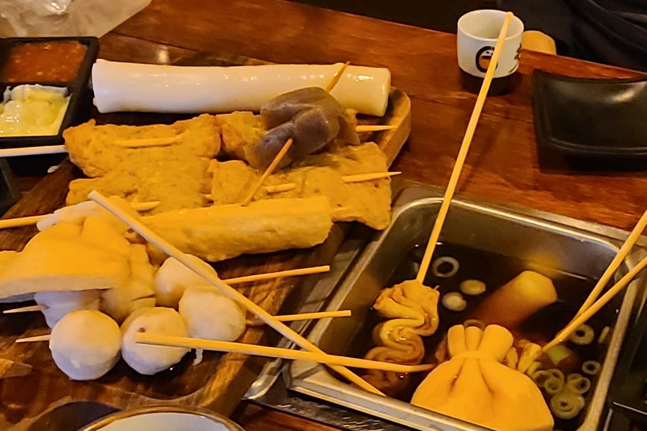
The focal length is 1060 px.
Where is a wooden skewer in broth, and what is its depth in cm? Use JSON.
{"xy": [412, 294], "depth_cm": 52.3}
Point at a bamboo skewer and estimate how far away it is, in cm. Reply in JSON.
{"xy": [231, 281], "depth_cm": 48.4}
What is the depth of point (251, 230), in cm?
49.9
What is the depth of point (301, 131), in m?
0.54
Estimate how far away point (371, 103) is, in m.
0.59
